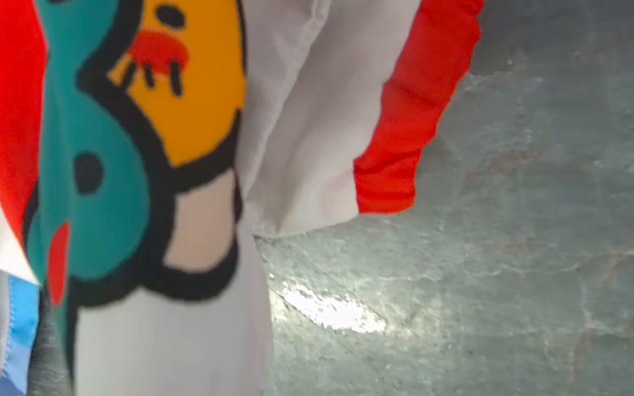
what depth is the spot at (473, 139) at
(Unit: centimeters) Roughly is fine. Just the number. 19
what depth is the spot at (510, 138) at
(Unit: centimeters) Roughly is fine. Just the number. 18
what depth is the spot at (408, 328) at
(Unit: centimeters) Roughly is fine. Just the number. 21
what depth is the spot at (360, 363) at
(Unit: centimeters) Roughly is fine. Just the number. 22
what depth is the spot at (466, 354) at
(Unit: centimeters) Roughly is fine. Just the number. 21
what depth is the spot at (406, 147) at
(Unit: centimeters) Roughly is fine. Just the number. 16
